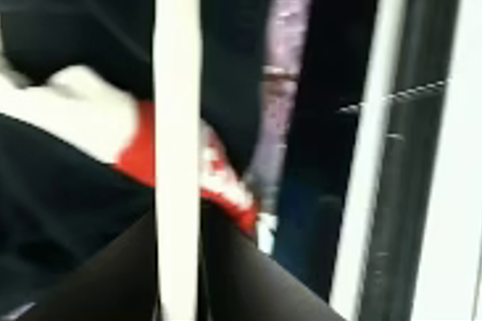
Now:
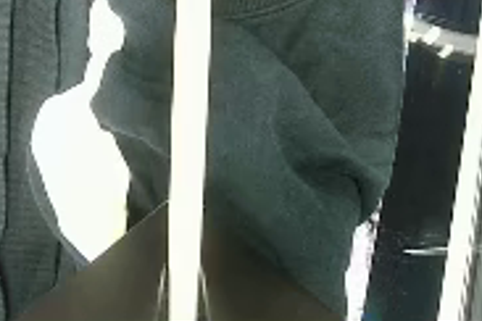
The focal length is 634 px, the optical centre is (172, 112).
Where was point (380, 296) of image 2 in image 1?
[306, 103]
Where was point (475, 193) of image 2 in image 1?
[402, 2]
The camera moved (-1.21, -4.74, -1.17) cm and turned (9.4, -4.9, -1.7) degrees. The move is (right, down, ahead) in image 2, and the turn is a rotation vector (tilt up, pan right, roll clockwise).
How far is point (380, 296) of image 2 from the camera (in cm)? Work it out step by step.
In image 1: (306, 103)
Lens distortion: small
Corrected for the turn = (306, 103) rotated by (-9.4, 4.9, 1.7) degrees = (365, 214)
Disparity in y = 214 - 296 = -82 px
Pixels from centre = 214 - 112 = 102 px
Depth = (focal length * move down - pixels from centre * move ahead) / disparity = (634 * (-4.74) - 102 * (-1.17)) / (-82) = (-3005.16 - (-119.34)) / (-82) = -2885.82 / (-82) = 35.2 cm
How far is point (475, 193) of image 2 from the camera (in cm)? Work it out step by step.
In image 1: (402, 2)
Lens distortion: small
Corrected for the turn = (402, 2) rotated by (-9.4, 4.9, 1.7) degrees = (463, 113)
Disparity in y = 113 - 193 = -80 px
Pixels from centre = 113 - 112 = 1 px
Depth = (focal length * move down - pixels from centre * move ahead) / disparity = (634 * (-4.74) - 1 * (-1.17)) / (-80) = (-3005.16 - (-1.17)) / (-80) = -3003.99 / (-80) = 37.5 cm
